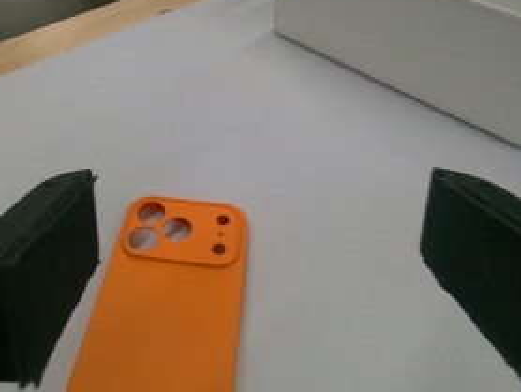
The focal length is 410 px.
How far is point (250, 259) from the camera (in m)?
0.242
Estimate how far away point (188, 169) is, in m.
0.291
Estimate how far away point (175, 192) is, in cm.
27.6
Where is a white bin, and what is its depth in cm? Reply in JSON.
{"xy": [439, 34], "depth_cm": 30.5}
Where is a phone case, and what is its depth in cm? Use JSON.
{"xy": [171, 312], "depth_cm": 20.6}
